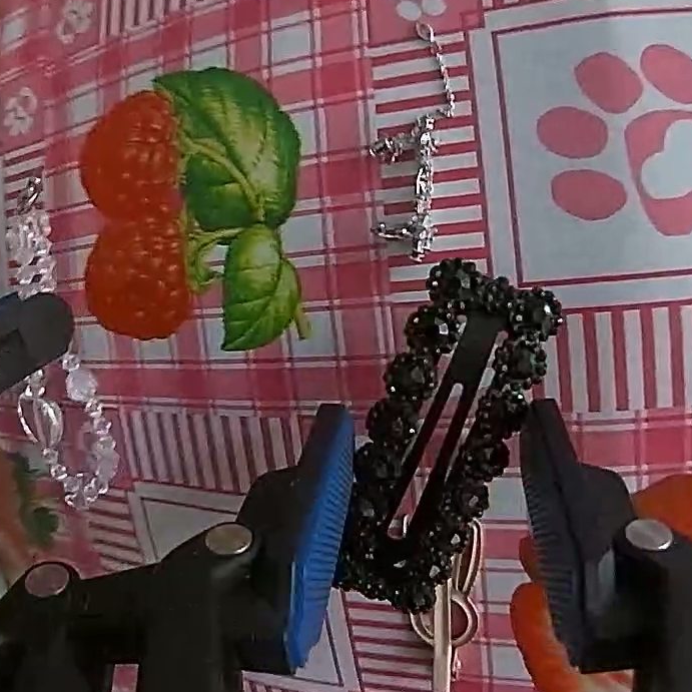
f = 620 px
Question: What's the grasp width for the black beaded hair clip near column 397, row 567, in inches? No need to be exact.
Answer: It's about 1in across.

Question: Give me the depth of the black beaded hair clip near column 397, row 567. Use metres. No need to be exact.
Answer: Close to 0.12m.

